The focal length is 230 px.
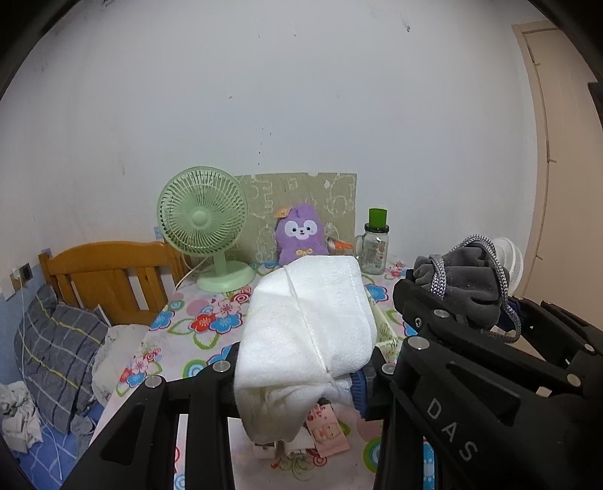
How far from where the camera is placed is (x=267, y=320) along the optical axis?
0.265ft

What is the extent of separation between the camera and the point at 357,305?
93mm

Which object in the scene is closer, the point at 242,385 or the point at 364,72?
the point at 242,385

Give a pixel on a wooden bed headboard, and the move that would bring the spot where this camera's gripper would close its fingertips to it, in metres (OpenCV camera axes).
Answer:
(109, 274), offset (-0.764, 0.012, 0.546)

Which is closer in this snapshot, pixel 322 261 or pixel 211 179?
pixel 322 261

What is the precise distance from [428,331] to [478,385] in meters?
0.036

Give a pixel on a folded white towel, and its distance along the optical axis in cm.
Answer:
(309, 332), 8.1 cm

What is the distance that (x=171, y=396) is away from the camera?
0.061 meters

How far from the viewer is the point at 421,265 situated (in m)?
0.120

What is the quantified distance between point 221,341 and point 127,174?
25.73 inches

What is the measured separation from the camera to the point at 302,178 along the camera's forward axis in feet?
2.208

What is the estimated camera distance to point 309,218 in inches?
26.30

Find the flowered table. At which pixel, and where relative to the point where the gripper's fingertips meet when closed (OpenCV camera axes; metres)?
(211, 324), offset (-0.198, 0.097, 0.328)

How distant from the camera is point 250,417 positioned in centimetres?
6.5

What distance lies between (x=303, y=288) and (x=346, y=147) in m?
0.671

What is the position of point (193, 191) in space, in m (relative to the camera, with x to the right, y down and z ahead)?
(-0.236, -0.154, 0.442)

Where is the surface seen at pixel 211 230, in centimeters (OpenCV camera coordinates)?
(-20.3, -7.3, 48.0)

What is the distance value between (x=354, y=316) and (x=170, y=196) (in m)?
0.497

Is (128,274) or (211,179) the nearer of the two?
(211,179)

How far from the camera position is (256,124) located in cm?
58.9
